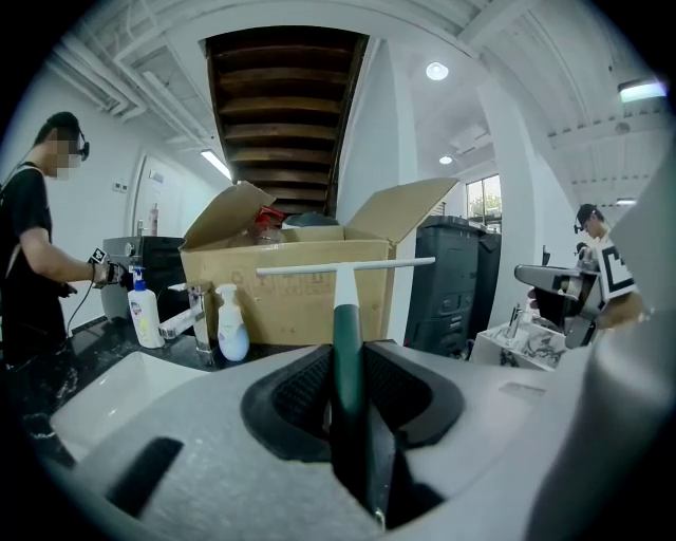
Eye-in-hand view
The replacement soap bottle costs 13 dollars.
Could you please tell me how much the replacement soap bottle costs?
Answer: The replacement soap bottle costs 13 dollars.
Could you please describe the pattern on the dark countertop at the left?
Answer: It is black with thin white, marble-like veins.
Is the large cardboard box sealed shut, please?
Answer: No, its flaps are standing open.
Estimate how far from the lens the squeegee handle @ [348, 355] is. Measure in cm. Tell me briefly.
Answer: Depth: 9.5 centimetres.
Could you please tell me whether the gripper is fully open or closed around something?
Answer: Closed around a handle
